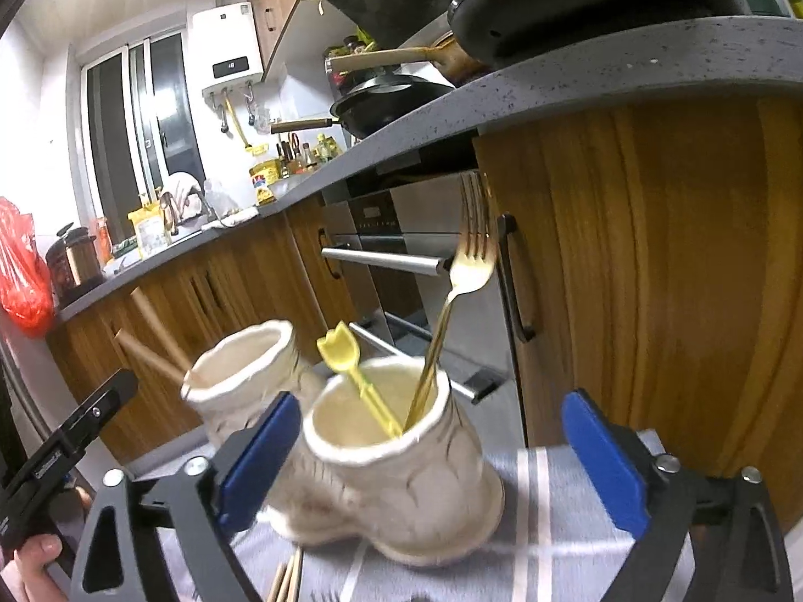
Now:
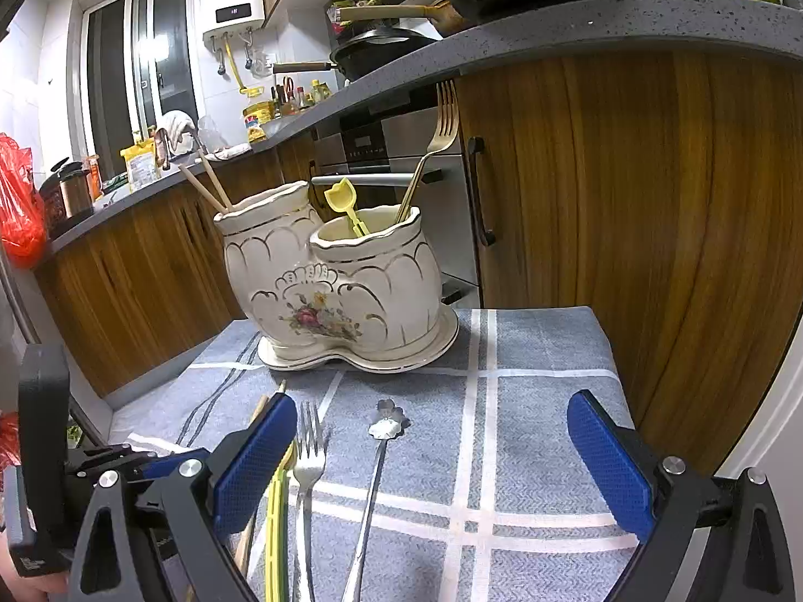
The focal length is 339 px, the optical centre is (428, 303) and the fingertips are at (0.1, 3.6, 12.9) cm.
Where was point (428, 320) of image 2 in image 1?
[466, 514]
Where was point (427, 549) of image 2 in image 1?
out of view
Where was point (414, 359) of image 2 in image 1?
[451, 550]
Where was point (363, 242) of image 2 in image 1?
[375, 462]
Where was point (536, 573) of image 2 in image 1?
out of view
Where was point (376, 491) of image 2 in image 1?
out of view
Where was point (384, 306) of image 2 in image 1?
[410, 519]
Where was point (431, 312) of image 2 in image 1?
[470, 507]
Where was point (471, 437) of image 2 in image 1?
out of view
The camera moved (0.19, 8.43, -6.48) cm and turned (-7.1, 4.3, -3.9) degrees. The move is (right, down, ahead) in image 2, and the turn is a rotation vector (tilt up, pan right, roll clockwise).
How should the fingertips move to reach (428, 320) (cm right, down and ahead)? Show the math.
In image 1: (466, 514)
Lens distortion: too large to triangulate
Depth ≈ 24.2 cm
Right of the camera = (x − centre x) × depth ÷ focal length = (428 − 428) × 24.2 ÷ 339 = 0.0 cm
Down from the camera = (y − centre y) × depth ÷ focal length = (320 − 303) × 24.2 ÷ 339 = 1.2 cm
Offset = (right, down, depth) − fingertips = (0.0, 1.2, 24.2) − (0.1, 3.6, 12.9) = (-0.1, -2.4, 11.3) cm
Is that point where the fingertips would close? no
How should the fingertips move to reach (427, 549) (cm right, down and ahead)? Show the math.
In image 1: out of view, so can't triangulate
Depth ≈ 13.9 cm
Right of the camera ≈ -0.1 cm
Down from the camera ≈ 12.5 cm
Offset = (right, down, depth) − fingertips = (-0.1, 12.5, 13.9) − (0.1, 3.6, 12.9) = (-0.2, 8.9, 1.0) cm
Is that point where the fingertips would close? no
